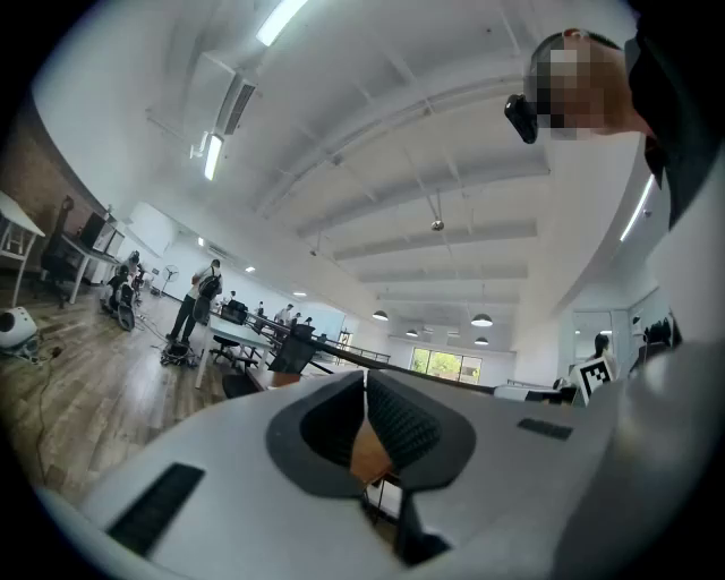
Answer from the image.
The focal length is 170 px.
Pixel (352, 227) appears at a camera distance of 4.08 metres.
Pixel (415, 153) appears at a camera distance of 2.02 metres.
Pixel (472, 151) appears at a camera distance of 1.69 metres.
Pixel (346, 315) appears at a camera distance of 6.28 metres.
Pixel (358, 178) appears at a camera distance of 2.62 metres.
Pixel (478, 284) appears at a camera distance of 4.44 metres.
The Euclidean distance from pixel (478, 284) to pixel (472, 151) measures 3.78 metres.
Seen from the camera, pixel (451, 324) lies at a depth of 5.99 metres.
